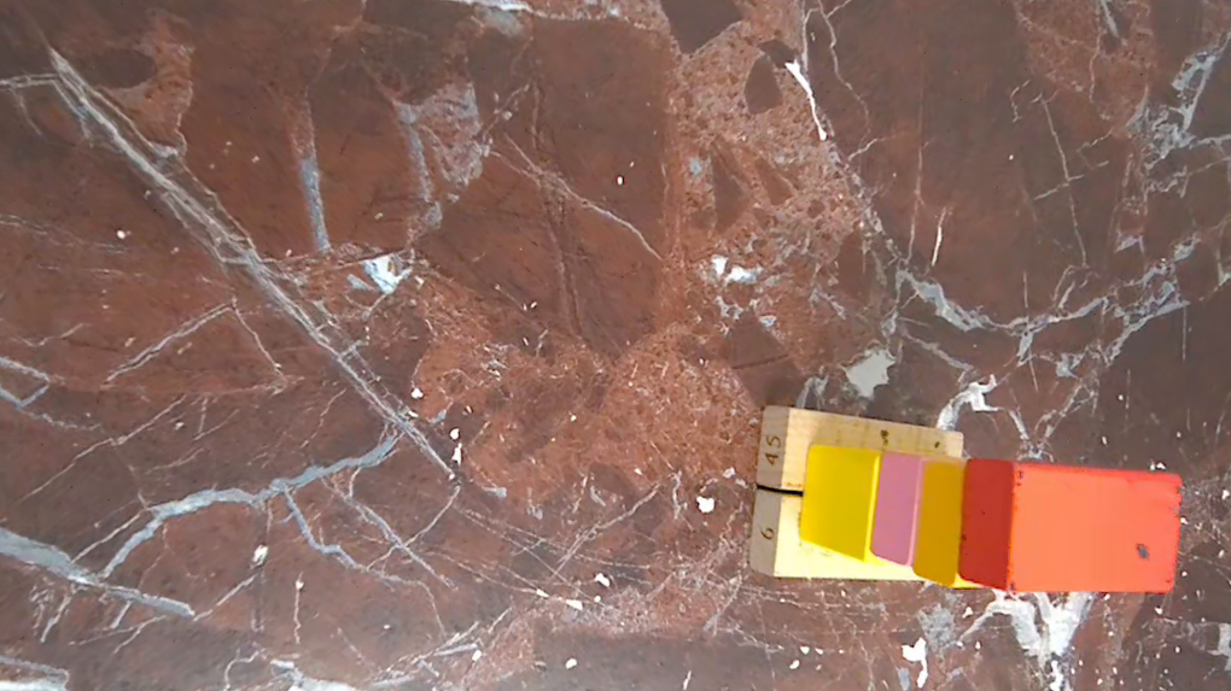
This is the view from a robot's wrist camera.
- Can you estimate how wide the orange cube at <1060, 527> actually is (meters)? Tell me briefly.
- The width of the orange cube at <1060, 527> is 0.029m.
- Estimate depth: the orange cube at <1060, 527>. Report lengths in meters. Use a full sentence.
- As far as I can tell, the orange cube at <1060, 527> is 0.200m from the camera.
